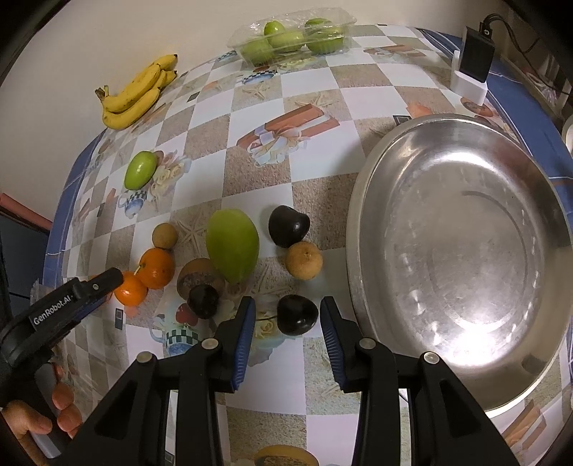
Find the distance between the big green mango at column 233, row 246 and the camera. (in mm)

Somewhere near 140 millimetres.

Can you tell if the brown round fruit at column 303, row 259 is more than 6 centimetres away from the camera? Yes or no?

yes

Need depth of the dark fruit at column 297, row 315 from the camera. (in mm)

About 131 millimetres.

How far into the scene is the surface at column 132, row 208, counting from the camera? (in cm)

About 23.9 centimetres from the camera.

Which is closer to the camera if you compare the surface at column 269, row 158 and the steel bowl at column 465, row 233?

The steel bowl at column 465, row 233.

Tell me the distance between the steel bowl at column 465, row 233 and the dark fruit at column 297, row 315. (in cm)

Somewhere around 14.3 centimetres.

